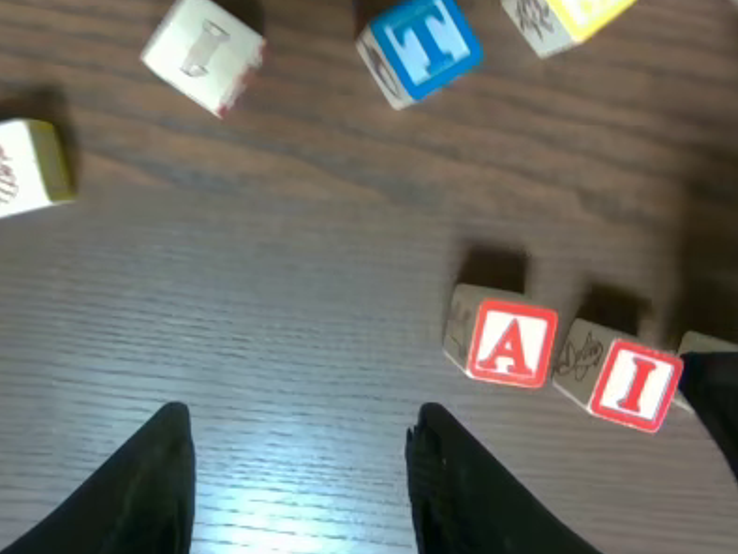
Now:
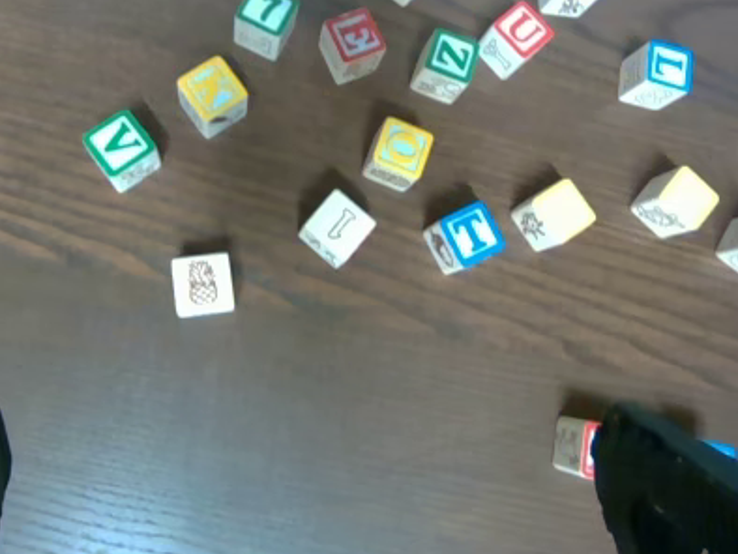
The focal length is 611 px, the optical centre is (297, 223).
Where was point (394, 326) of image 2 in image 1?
[319, 196]
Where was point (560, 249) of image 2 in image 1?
[581, 50]
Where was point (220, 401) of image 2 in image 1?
[73, 328]
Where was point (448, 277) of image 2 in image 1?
[401, 113]
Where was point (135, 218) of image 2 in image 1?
out of view
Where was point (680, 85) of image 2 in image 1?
out of view
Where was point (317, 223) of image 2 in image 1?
[163, 53]
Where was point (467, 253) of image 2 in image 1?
[419, 75]
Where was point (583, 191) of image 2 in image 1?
out of view
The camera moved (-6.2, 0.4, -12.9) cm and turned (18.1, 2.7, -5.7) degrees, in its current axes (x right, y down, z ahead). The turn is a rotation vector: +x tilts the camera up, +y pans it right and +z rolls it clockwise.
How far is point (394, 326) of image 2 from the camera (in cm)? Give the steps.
Same point in image 1: (319, 196)
Lens distortion: small
With the camera's turn undone = (319, 196) rotated by (-18.1, -2.7, 5.7) degrees = (283, 394)
Parallax in x = 283 − 394 = -111 px
Pixels from centre = 283 − 297 = -14 px
Depth = (focal length × move right − pixels from centre × move ahead) ÷ parallax = (611 × (-6.2) − (-14) × (-12.9)) ÷ (-111) = (-3788.2 − 180.6) ÷ (-111) = -3968.8 ÷ (-111) = 35.8 cm
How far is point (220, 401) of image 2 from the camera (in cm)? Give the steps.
Same point in image 1: (73, 328)
Lens distortion: small
With the camera's turn undone = (73, 328) rotated by (-18.1, -2.7, 5.7) degrees = (-8, 521)
Parallax in x = -8 − 220 = -228 px
Pixels from centre = -8 − 297 = -305 px
Depth = (focal length × move right − pixels from centre × move ahead) ÷ parallax = (611 × (-6.2) − (-305) × (-12.9)) ÷ (-228) = (-3788.2 − 3934.5) ÷ (-228) = -7722.7 ÷ (-228) = 33.9 cm
